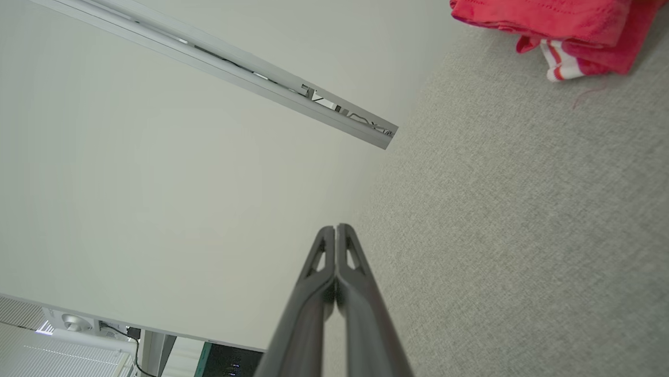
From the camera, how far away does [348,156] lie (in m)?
0.752

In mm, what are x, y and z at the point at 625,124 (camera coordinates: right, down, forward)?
(143, -32, 136)

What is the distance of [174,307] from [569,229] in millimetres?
1149

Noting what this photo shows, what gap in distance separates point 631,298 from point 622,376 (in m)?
0.032

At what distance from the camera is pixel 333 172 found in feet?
2.534

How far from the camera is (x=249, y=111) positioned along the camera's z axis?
68.5cm

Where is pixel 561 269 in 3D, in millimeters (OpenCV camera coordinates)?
(114, 40, 137)

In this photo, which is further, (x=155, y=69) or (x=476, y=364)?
(x=155, y=69)

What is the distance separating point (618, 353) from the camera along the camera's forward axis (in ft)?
0.351

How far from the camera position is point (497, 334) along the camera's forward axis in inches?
6.05

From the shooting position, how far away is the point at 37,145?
67.0cm

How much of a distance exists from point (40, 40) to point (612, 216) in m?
0.912

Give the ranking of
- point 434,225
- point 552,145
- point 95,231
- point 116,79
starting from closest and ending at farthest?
point 552,145, point 434,225, point 116,79, point 95,231

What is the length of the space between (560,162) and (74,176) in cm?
98.3

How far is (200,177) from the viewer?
29.70 inches

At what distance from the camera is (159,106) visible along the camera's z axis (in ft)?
2.172

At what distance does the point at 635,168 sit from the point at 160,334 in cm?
152.5

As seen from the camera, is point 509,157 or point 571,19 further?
point 509,157

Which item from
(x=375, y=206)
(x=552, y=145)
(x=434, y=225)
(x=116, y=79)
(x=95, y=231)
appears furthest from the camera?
(x=95, y=231)

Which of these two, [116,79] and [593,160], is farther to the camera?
[116,79]

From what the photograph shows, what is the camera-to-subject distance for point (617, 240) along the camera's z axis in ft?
0.400

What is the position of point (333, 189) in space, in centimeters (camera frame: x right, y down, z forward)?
(-0.3, 0.5, 79.7)

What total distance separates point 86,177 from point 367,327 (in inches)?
36.82
